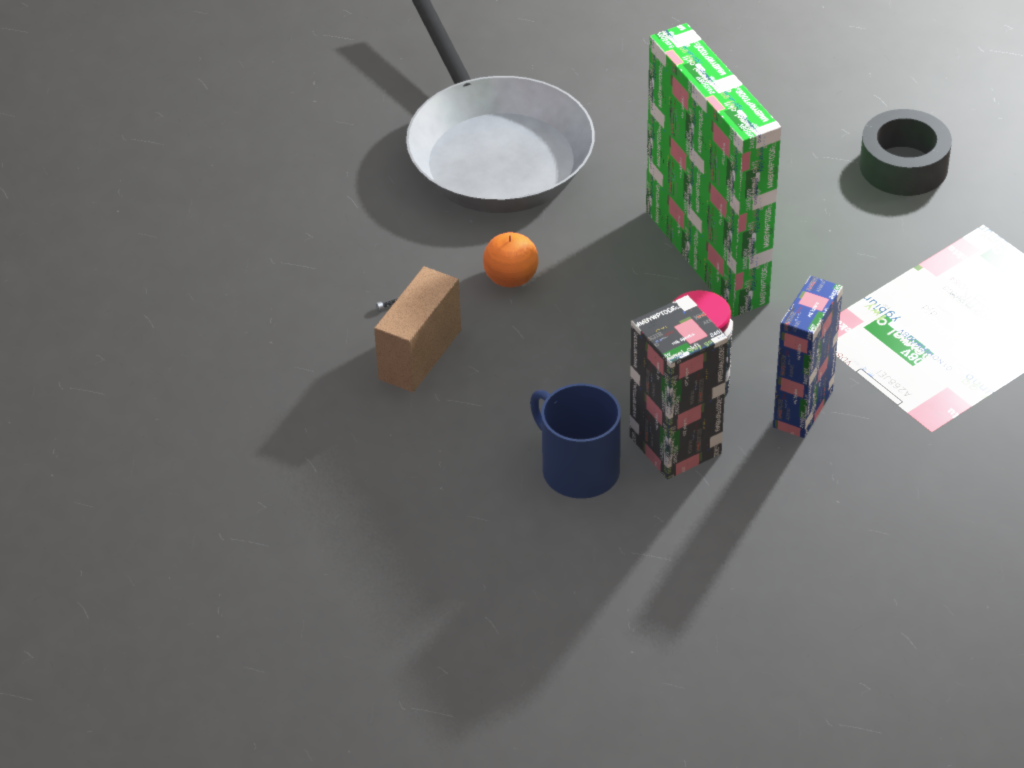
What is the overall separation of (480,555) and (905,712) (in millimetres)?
500

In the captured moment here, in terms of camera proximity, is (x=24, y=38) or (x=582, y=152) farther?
(x=24, y=38)

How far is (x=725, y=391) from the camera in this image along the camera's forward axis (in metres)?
3.040

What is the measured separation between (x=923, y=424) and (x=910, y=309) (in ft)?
0.622

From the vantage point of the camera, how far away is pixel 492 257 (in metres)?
3.154

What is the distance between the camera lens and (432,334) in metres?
3.064

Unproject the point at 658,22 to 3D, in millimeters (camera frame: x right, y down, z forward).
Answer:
(199, -491, 3543)

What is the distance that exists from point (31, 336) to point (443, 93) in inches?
24.83

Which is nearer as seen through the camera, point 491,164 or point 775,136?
point 775,136

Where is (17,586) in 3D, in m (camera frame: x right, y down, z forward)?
(-0.546, 0.224, 2.880)

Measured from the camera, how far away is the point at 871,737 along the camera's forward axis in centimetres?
271.3

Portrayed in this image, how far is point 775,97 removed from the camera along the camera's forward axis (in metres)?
3.429

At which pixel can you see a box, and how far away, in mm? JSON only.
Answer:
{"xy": [711, 168], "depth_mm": 3050}

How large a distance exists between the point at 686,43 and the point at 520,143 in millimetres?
372

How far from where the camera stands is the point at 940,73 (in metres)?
3.455

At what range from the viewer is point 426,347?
10.040ft

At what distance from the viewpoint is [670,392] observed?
2.864 meters
